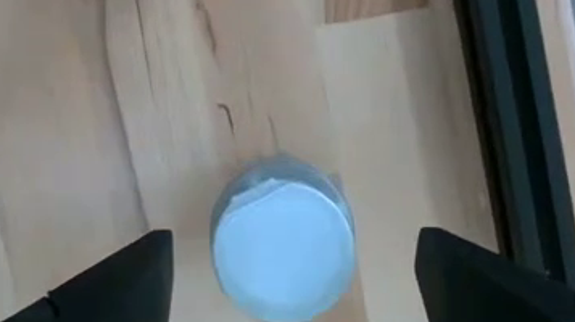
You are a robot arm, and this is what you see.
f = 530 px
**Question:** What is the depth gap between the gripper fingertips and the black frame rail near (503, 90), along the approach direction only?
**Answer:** 3.0 in

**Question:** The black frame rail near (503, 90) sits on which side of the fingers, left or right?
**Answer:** right

